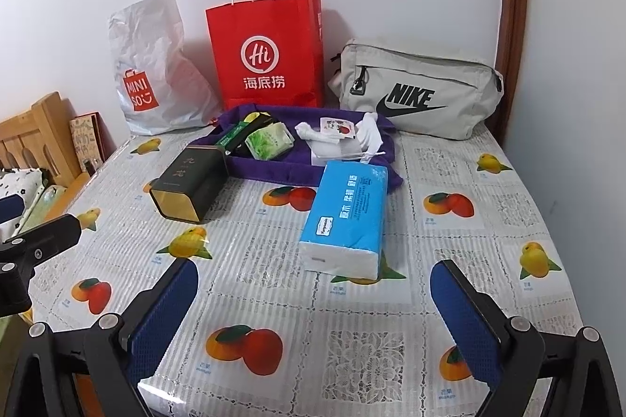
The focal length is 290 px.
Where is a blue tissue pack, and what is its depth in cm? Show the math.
Location: (341, 238)
Opposite edges: (308, 215), (383, 222)
Size in the image = √((383 - 308)² + (222 - 215)²) = 75 px
Actual size ≈ 8.7 cm
Depth = focal length × actual size / size in the image = 290 × 8.7 / 75 = 33.6 cm
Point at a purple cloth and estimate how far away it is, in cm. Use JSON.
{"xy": [291, 168], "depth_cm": 45.5}
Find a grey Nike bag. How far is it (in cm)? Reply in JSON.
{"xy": [427, 89], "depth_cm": 53.3}
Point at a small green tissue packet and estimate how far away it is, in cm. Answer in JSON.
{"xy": [267, 142], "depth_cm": 50.6}
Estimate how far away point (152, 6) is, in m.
0.444
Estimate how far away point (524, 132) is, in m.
0.598
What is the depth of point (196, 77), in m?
0.603
